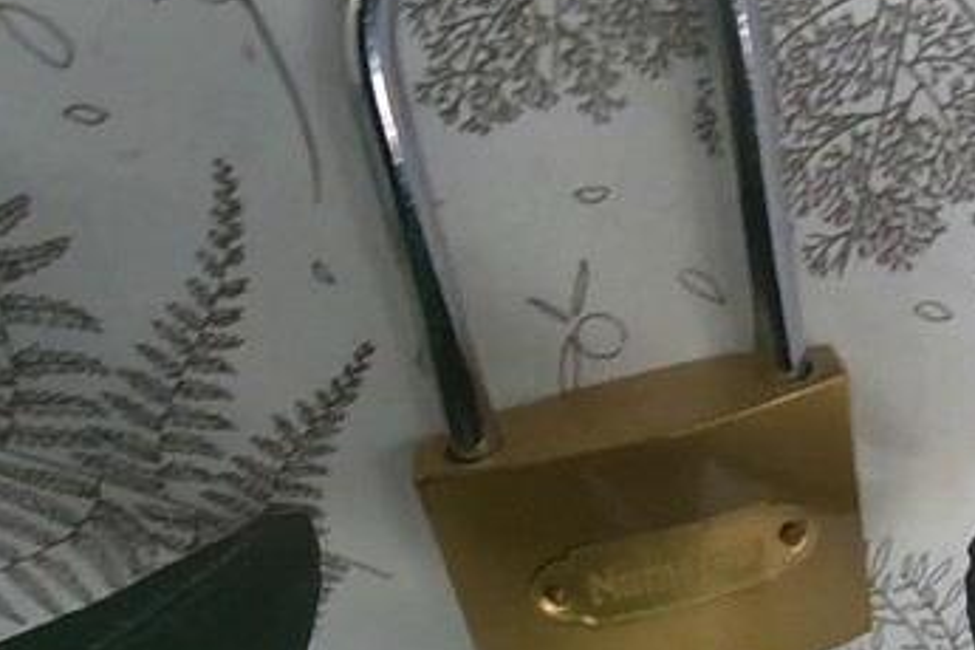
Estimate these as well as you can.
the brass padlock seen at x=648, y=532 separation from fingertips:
0.2 inches
